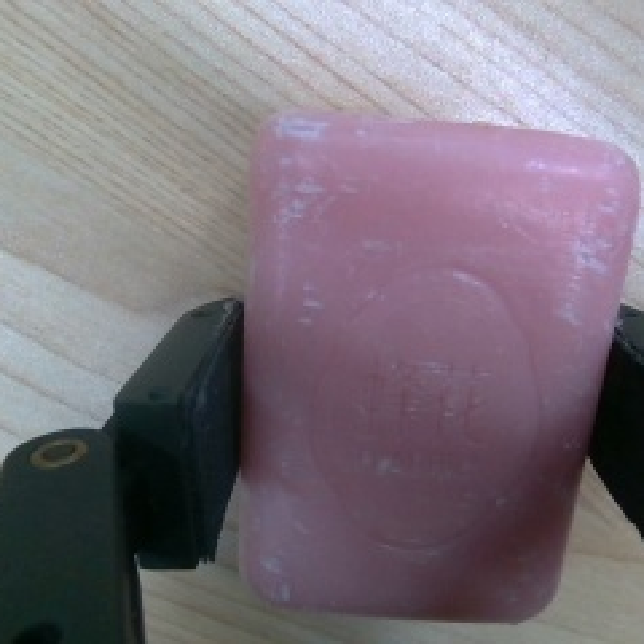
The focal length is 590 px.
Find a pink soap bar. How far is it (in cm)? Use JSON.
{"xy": [444, 232], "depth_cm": 6.5}
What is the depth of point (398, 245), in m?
0.065
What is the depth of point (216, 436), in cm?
7.2
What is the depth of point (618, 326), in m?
0.083
